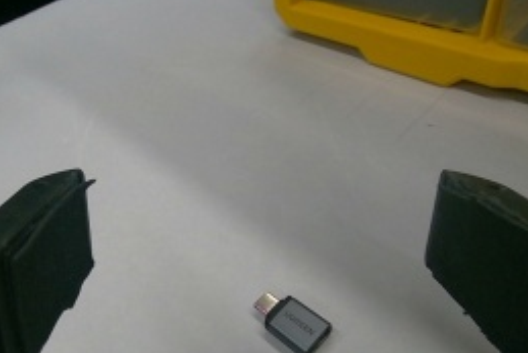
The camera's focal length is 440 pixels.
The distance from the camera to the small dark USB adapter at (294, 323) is 15.1 cm.
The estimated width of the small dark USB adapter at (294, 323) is 1.5 cm.
